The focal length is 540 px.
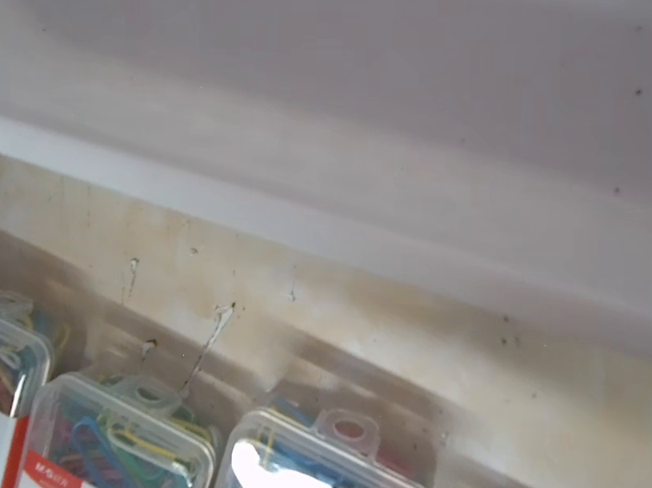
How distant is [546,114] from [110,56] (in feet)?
0.385

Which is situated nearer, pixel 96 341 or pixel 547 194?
pixel 547 194

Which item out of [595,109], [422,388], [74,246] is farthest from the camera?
[74,246]

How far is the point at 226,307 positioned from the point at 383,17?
0.275 ft

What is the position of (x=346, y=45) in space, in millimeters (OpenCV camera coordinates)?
(5, -46, 133)

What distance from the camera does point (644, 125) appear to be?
4.66 inches

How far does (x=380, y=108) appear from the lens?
0.438 ft

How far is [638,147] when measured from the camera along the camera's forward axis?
119 millimetres

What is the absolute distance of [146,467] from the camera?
141mm

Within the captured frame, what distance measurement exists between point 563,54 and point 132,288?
0.130 m

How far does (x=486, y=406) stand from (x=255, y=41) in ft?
0.347

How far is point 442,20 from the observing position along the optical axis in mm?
126

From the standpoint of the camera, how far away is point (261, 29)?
138mm

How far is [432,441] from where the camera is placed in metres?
0.142

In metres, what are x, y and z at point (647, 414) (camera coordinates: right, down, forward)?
(0.076, 0.037, 0.127)

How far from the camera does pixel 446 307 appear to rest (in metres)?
0.137

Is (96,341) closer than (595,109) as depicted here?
No

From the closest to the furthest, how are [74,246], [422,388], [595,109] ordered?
[595,109] → [422,388] → [74,246]

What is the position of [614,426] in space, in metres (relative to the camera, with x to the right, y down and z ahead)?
(0.069, 0.040, 0.129)

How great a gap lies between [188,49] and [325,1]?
40mm

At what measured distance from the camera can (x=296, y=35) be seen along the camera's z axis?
0.136 metres

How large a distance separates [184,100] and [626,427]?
13.7cm
